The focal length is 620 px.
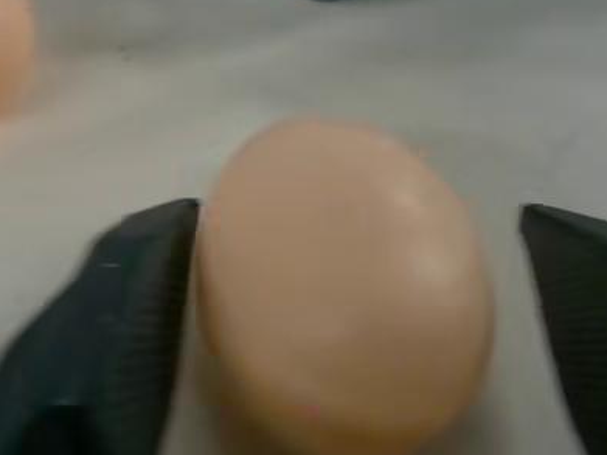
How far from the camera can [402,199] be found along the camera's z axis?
0.083m

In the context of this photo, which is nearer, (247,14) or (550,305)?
(550,305)

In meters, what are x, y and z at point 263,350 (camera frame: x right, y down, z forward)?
(-0.005, 0.015, 0.078)

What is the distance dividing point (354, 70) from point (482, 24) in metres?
0.041

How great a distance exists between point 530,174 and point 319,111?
48 millimetres

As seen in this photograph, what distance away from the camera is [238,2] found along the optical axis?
162 mm

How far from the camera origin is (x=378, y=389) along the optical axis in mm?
75

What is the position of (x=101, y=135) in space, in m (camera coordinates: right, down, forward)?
(-0.043, -0.020, 0.130)

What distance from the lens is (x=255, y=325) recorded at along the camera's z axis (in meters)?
0.079

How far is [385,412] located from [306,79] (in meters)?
0.090

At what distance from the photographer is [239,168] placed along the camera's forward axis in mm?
93

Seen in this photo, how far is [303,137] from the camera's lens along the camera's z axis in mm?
92

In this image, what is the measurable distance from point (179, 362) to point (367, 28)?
0.338ft

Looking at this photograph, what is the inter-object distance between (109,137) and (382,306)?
0.261 feet

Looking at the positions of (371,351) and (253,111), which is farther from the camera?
(253,111)

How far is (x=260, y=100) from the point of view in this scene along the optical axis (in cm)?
13.9

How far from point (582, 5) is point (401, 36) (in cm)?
5.7

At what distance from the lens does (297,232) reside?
8.1 centimetres

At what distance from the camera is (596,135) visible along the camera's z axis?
0.134 meters

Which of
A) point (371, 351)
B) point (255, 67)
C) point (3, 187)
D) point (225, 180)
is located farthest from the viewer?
point (255, 67)

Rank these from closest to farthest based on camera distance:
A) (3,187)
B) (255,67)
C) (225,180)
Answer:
1. (225,180)
2. (3,187)
3. (255,67)

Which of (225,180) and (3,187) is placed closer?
(225,180)

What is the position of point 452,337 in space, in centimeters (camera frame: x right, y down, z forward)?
(1.9, 1.4, 7.7)
